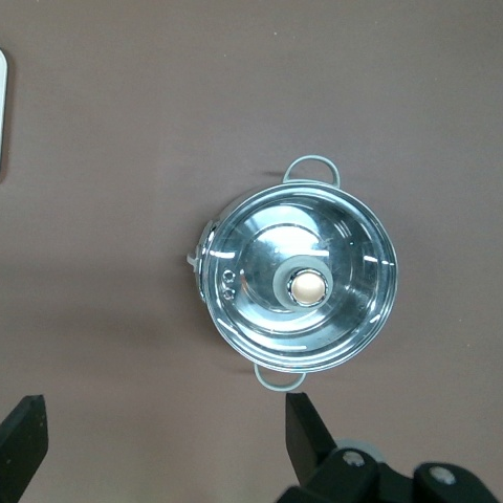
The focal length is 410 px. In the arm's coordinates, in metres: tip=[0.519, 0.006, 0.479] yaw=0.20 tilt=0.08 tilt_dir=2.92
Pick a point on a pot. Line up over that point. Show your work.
Pot: at (293, 264)
Spot straight below the gripper: (203, 276)
Gap right in the image ≈ 0.107 m
Gap up in the image ≈ 0.019 m
Image right, in the arm's axes = (cos(yaw), sin(yaw)) = (cos(0.20), sin(0.20)) = (0.980, 0.199)
Image up, in the arm's axes = (-sin(yaw), cos(yaw)) = (-0.199, 0.980)
Move = gap right · image right + gap up · image up = 0.107 · (0.980, 0.199) + 0.019 · (-0.199, 0.980) = (0.101, 0.040) m
Target = tip + move = (0.519, 0.006) + (0.101, 0.040) = (0.620, 0.046) m
Length of the move = √(0.101² + 0.040²) = 0.109 m
Lined up before moving (within 0.02 m)? 0.109 ≥ 0.02, so no
